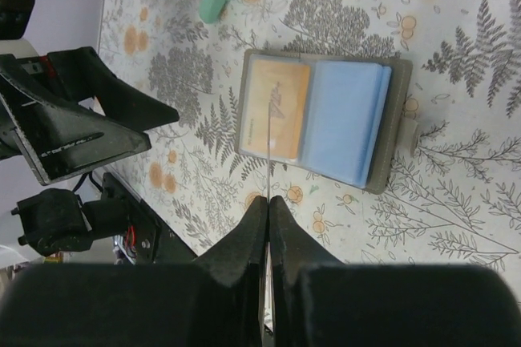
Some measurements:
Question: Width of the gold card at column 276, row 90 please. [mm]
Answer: 56 millimeters

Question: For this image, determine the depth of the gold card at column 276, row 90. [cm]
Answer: 31.7 centimeters

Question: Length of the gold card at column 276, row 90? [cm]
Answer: 8.7 centimeters

